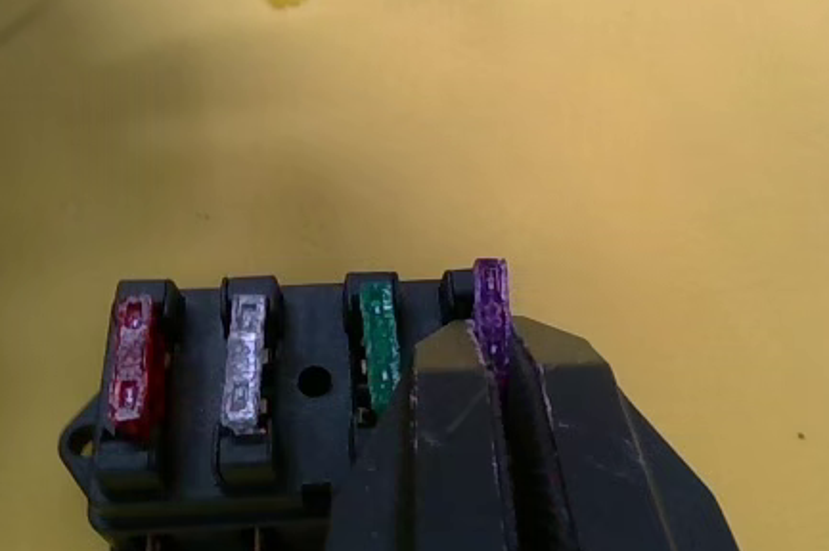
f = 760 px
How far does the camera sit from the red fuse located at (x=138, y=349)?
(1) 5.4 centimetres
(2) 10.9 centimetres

(2)

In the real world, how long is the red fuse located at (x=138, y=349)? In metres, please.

0.021 metres.

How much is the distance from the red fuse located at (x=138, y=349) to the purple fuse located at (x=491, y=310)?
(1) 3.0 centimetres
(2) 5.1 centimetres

(2)

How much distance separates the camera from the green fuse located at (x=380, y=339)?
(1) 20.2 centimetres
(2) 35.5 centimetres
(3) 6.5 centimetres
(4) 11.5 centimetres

(4)

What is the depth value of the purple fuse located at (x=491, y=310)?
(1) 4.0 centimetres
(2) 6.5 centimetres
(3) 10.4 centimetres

(3)

